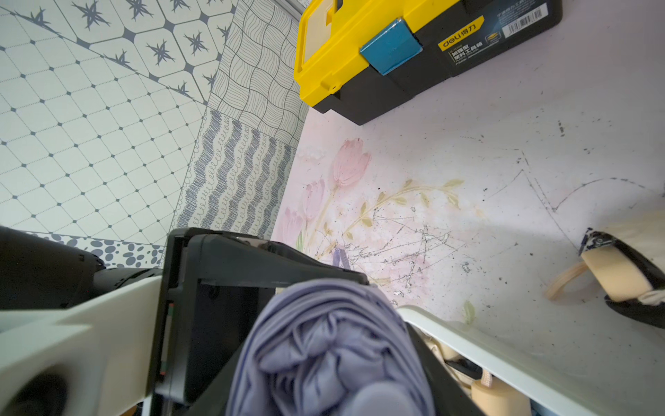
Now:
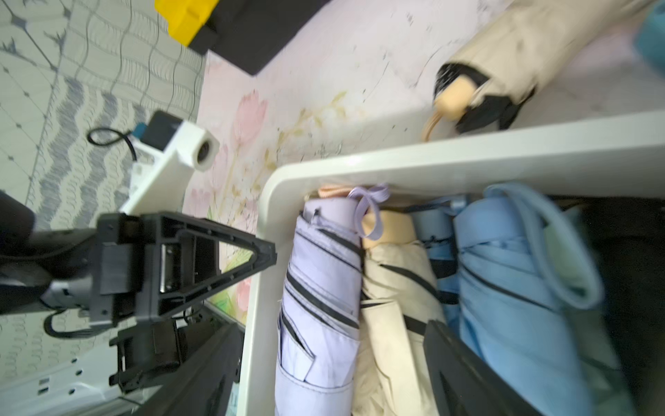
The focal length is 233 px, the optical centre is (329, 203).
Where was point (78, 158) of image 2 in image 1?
[211, 174]
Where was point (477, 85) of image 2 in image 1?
[655, 286]
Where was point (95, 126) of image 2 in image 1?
[225, 148]
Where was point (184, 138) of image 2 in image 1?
moved
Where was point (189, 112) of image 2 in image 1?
[292, 134]
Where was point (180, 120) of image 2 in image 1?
moved
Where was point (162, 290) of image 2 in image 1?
moved
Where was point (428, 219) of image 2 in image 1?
hidden
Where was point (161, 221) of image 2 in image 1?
moved
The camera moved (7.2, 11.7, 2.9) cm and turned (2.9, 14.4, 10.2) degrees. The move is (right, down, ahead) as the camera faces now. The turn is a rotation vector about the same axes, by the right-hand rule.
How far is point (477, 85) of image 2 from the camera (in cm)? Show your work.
In image 1: (655, 286)
Lens distortion: small, but non-square pixels can throw off triangulation
Depth by eye ~ 19.1 cm
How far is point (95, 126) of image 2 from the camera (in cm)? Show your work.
In image 1: (225, 148)
Lens distortion: small
With the camera's turn undone = (225, 148) rotated by (-2.9, -14.4, -10.2) degrees = (137, 180)
Parallax in y = 180 - 126 = 54 px
Pixels from centre = 180 - 203 = -23 px
Depth = (focal length * move down - pixels from centre * move ahead) / parallax = (233 * 11.7 - (-23) * 2.9) / 54 = (2726.1 - (-66.7)) / 54 = 2792.8 / 54 = 51.7 cm
